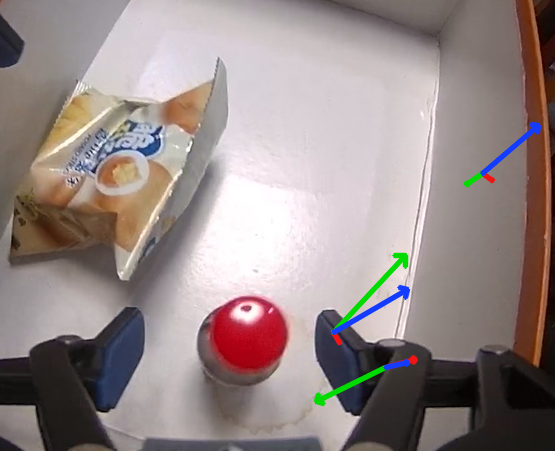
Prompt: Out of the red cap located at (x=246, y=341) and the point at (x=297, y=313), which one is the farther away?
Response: the point at (x=297, y=313)

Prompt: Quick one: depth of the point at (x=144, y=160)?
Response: 7.3 inches

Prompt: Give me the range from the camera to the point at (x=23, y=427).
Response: 7.3 inches

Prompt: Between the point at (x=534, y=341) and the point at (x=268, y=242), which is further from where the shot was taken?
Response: the point at (x=268, y=242)

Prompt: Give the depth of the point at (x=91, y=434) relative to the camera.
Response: 2.3 inches

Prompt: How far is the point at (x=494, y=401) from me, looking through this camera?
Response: 2.8 inches

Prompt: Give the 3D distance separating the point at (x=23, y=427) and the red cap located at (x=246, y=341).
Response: 5.7 inches

